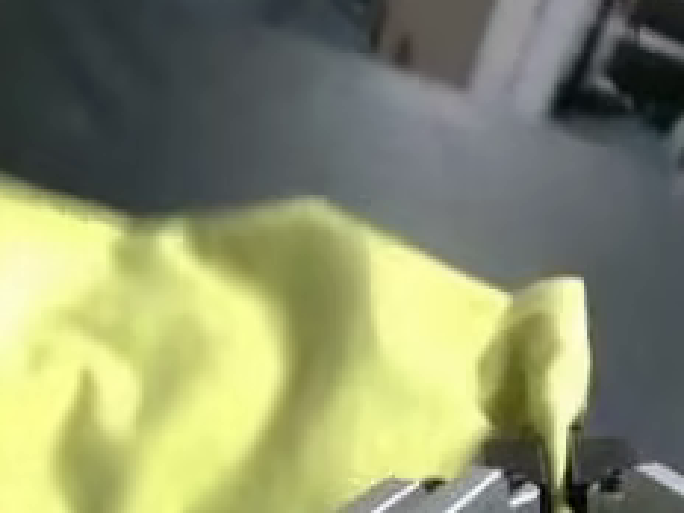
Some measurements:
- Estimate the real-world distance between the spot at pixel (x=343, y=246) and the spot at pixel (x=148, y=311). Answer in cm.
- 5.9 centimetres
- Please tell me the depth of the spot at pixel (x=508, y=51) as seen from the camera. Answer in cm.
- 119.1 centimetres
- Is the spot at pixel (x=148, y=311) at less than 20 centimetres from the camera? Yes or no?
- No
